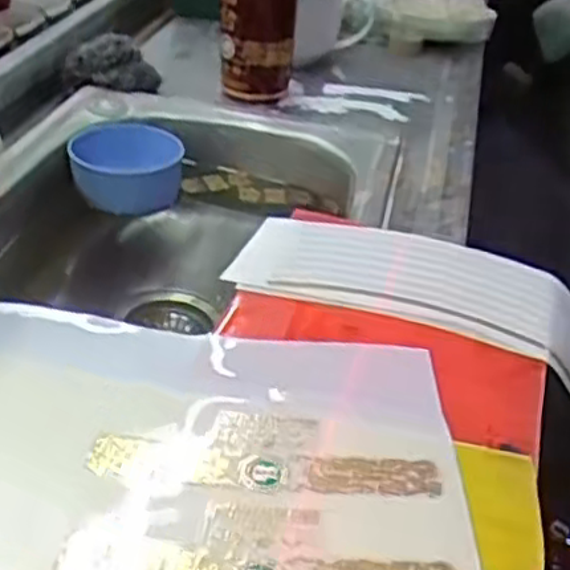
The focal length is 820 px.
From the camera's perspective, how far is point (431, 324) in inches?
22.61

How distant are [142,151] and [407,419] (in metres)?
0.447

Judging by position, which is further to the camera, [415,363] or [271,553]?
[415,363]

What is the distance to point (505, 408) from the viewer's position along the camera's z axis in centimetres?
50.2

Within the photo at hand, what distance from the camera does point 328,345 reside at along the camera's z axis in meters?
0.542

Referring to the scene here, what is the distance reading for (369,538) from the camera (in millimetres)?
407

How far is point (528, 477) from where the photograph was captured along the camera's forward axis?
0.456 meters

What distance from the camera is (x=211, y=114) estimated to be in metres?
0.860

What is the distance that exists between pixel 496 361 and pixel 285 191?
358 millimetres

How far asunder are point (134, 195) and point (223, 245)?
10.8cm

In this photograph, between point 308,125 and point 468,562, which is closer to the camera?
point 468,562

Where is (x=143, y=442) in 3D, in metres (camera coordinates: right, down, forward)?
(-0.078, 0.087, 0.450)

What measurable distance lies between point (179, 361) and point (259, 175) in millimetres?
386

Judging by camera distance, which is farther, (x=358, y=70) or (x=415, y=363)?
(x=358, y=70)

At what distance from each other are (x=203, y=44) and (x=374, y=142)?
1.227 feet

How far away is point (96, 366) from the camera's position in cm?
51.5

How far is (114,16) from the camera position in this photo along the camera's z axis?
1.272 meters

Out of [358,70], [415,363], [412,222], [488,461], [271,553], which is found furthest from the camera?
[358,70]

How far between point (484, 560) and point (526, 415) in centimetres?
11.6

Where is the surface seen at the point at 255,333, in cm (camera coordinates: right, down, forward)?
(-2.0, 3.2, 55.0)

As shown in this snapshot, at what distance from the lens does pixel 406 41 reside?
42.54 inches

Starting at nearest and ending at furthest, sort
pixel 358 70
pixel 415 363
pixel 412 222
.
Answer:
pixel 415 363, pixel 412 222, pixel 358 70

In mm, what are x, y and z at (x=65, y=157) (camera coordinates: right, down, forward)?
(-208, -121, 784)
